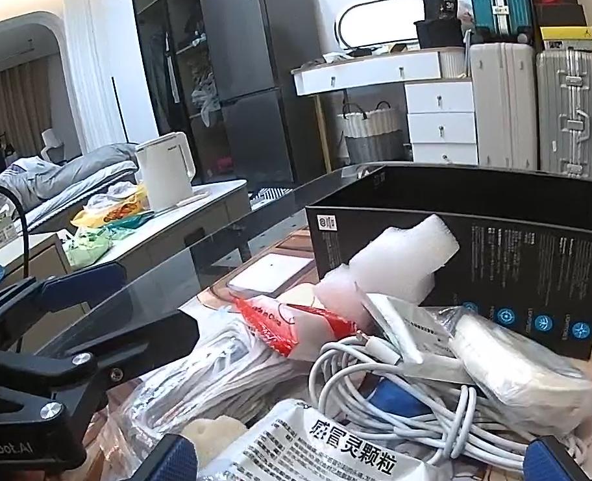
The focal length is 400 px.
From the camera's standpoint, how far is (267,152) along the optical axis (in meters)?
2.52

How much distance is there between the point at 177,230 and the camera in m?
1.05

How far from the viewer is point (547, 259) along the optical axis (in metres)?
0.17

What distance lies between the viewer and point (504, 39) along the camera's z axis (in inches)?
60.02

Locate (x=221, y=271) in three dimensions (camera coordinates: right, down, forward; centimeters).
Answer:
(-7.3, 2.8, 39.0)

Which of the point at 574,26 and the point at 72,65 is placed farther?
the point at 72,65

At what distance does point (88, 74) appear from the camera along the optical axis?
314.5 centimetres

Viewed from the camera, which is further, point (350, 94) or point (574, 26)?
point (350, 94)

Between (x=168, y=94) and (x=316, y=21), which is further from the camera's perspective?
(x=168, y=94)

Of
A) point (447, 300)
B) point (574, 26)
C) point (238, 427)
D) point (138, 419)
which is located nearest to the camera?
point (238, 427)

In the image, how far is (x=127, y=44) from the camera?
9.452ft

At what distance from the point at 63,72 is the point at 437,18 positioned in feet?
10.76

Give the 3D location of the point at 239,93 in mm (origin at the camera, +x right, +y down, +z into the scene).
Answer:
(-389, -964, 2467)

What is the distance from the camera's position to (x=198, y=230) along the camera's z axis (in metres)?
1.10

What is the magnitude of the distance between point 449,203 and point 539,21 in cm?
182.0

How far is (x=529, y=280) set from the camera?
7.09 inches

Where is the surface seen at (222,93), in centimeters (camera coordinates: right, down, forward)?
(-51.4, -100.7, 255.9)

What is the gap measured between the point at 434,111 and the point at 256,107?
1.10m

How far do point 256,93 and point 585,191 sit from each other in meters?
2.36

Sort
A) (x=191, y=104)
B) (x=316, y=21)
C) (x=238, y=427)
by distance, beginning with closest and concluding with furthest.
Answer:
(x=238, y=427) → (x=316, y=21) → (x=191, y=104)

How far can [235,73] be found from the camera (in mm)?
2412

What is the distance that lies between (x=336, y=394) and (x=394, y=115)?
216.7cm

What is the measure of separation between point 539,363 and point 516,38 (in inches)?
75.62
